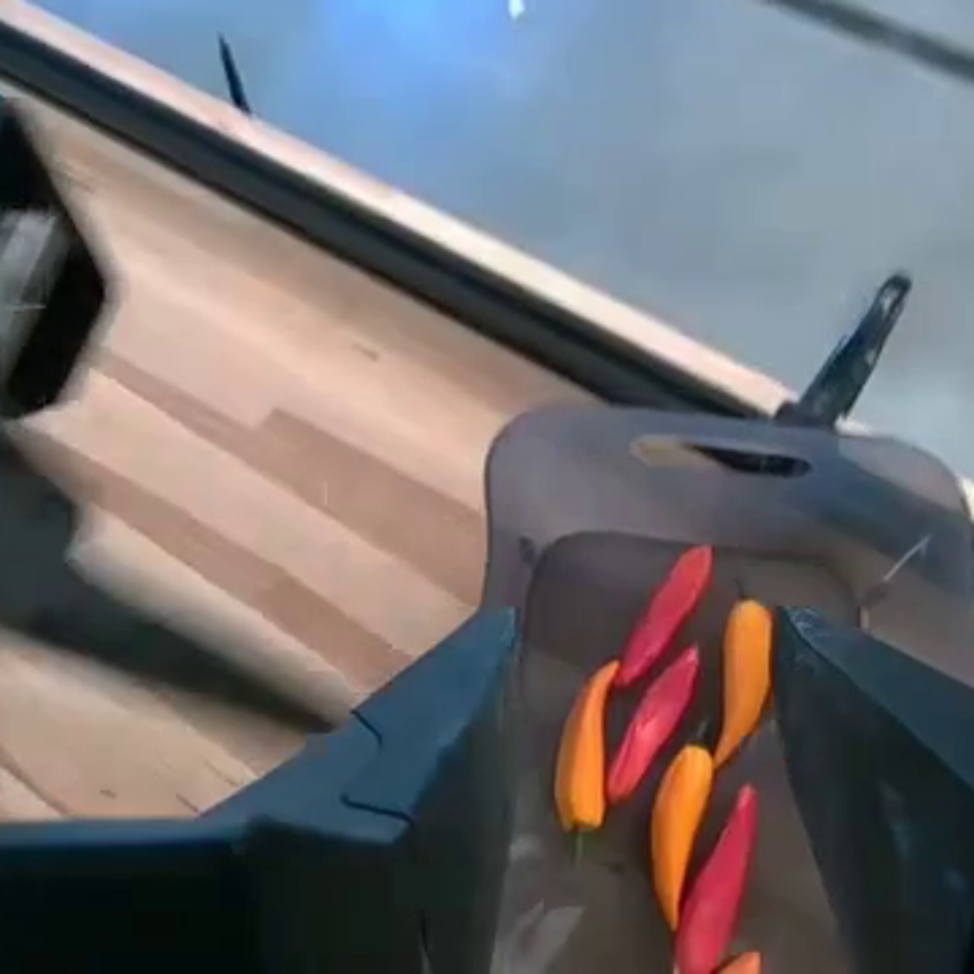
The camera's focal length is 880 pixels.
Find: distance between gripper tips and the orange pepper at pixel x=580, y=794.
Around 18.9 centimeters
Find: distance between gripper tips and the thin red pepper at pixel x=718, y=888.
Around 19.4 centimeters
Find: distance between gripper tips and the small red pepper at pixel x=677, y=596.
Around 20.2 centimeters
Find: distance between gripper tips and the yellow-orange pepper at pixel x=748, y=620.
Around 20.2 centimeters
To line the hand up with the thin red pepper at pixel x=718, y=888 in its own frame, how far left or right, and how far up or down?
3.0 centimeters right and 15.5 centimeters down
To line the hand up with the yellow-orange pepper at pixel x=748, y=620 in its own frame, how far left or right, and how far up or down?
4.6 centimeters right and 9.4 centimeters down
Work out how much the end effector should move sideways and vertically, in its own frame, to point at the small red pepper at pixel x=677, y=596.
2.2 centimeters right and 8.9 centimeters down
